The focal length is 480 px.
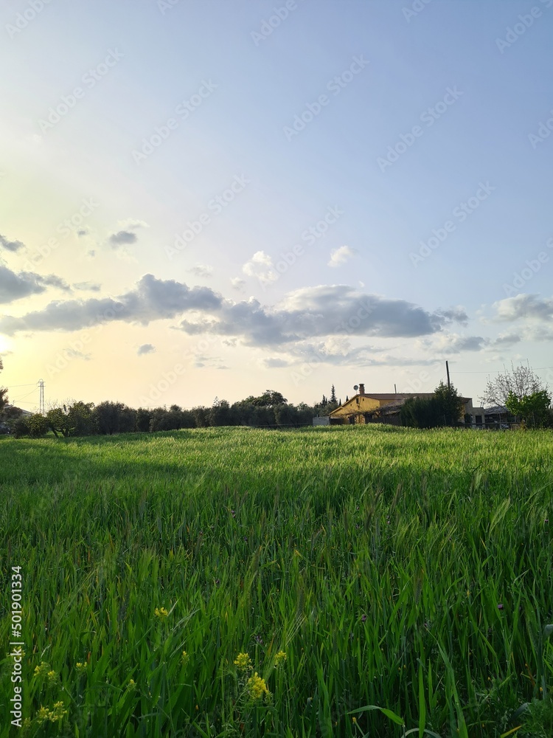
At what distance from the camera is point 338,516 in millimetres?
4473

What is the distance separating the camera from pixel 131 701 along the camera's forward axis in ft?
5.33

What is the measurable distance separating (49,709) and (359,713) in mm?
1088

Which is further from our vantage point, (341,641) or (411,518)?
(411,518)

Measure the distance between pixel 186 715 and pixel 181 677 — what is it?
123 mm

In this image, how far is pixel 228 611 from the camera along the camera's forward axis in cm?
218

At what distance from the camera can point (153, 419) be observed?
56.7 m

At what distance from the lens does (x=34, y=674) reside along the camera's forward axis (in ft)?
5.44

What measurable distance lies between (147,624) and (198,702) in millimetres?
592

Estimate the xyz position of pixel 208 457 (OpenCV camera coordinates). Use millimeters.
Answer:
(-1601, 2086, 11211)

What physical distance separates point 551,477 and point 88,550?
15.4 feet

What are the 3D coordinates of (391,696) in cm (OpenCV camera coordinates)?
(44, 124, 181)

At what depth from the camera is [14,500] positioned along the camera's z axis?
6195 mm

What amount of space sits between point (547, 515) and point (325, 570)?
1995 mm

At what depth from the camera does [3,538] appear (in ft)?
14.7

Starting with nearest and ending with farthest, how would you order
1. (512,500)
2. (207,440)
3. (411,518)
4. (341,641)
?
(341,641)
(411,518)
(512,500)
(207,440)

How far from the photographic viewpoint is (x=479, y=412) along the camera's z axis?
2721 inches

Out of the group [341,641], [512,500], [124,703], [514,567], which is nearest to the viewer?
[124,703]

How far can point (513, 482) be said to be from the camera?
492 cm

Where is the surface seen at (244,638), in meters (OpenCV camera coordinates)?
(-0.14, 1.16, 2.06)

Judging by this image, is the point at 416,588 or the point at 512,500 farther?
the point at 512,500

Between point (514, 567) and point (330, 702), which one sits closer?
point (330, 702)

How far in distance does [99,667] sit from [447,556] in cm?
199
